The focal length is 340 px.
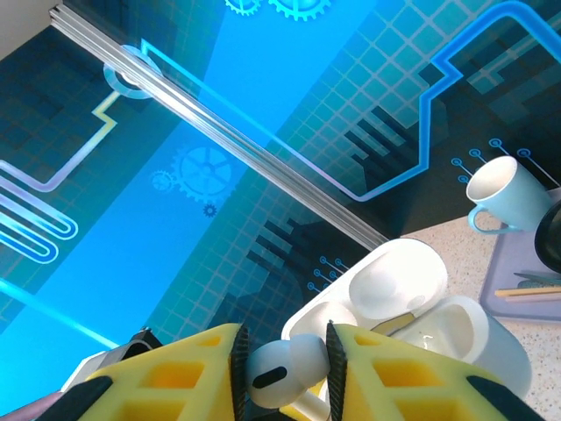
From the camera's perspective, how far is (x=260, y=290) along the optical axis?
0.771 meters

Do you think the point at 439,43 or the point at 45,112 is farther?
the point at 45,112

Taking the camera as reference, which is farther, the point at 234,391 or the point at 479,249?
the point at 479,249

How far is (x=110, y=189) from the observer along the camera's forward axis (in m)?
0.706

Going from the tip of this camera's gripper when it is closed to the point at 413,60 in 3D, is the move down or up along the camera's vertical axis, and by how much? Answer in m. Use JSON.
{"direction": "up", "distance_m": 0.257}

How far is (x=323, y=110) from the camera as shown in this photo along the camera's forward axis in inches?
25.70

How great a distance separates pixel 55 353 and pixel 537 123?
85.2 cm

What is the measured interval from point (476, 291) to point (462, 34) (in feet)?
1.262

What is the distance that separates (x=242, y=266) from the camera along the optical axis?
0.771m

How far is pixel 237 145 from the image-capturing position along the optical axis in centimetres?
82.0

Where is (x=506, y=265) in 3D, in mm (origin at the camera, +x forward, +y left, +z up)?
(528, -348, -80)

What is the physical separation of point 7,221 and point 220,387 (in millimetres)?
743

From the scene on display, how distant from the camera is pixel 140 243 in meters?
0.702

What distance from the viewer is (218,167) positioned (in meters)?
0.814

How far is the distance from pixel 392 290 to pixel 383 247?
1.3 centimetres

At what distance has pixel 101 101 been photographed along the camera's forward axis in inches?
29.30

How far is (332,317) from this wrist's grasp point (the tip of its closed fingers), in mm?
23

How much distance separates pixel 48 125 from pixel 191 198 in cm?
31.8

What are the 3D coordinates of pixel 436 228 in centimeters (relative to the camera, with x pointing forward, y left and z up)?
(74.8, -33.9, -3.2)

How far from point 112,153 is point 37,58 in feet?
0.830

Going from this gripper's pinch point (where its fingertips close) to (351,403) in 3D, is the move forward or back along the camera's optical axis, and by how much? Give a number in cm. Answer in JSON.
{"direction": "back", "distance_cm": 2.8}

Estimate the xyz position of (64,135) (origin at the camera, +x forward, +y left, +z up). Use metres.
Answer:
(0.699, 0.447, 0.161)

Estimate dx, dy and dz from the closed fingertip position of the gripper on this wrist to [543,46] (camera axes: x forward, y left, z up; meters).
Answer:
(0.315, -0.313, 0.235)

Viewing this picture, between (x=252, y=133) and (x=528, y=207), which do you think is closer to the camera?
(x=528, y=207)

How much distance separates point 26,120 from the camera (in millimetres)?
677

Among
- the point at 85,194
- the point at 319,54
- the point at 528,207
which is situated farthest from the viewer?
the point at 85,194

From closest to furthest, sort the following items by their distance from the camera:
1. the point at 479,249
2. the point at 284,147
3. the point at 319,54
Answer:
the point at 319,54
the point at 479,249
the point at 284,147
